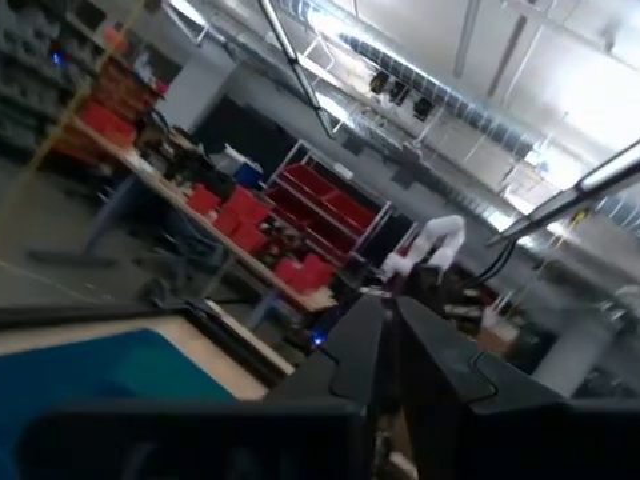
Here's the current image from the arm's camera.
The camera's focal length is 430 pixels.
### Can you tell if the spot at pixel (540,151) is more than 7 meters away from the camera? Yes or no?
no

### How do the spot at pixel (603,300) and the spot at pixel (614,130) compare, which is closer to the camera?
the spot at pixel (614,130)

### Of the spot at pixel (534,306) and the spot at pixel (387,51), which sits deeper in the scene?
the spot at pixel (534,306)

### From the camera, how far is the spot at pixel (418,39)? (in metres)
3.4 meters

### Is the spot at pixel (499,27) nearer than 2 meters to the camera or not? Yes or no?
no

